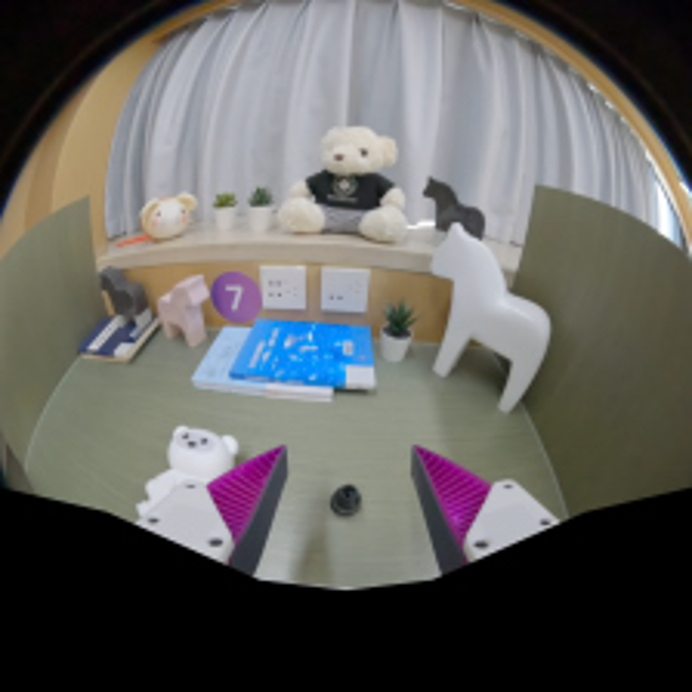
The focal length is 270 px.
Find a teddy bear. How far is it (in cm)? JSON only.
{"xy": [350, 196], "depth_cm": 46.6}
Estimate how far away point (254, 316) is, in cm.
53.4
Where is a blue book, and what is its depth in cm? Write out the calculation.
Position in the image: (341, 356)
Edge pixels: (244, 348), (373, 359)
Apparent size = sqrt((373 - 244)^2 + (359 - 348)^2) = 129 px
Actual size ≈ 23.0 cm
Depth = focal length * actual size / apparent size = 270 * 23.0 / 129 = 48.1 cm
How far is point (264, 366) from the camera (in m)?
0.43
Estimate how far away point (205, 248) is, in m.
0.46
